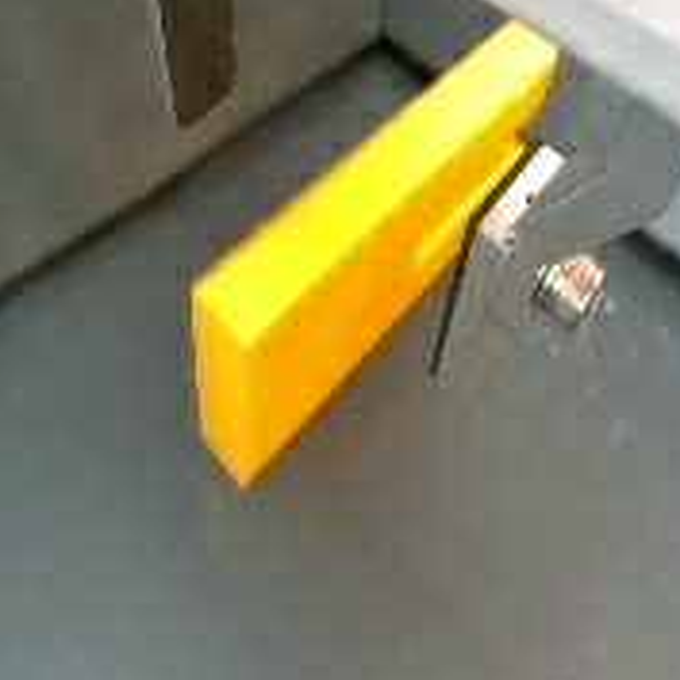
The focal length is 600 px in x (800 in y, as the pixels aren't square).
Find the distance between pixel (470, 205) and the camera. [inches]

8.6 inches

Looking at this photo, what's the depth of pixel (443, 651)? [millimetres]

164 millimetres

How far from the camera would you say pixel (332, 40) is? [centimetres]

27.1 centimetres

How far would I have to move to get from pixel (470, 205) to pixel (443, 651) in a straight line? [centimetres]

11.4 centimetres

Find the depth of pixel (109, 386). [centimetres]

18.9 centimetres

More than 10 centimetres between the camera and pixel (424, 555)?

Yes

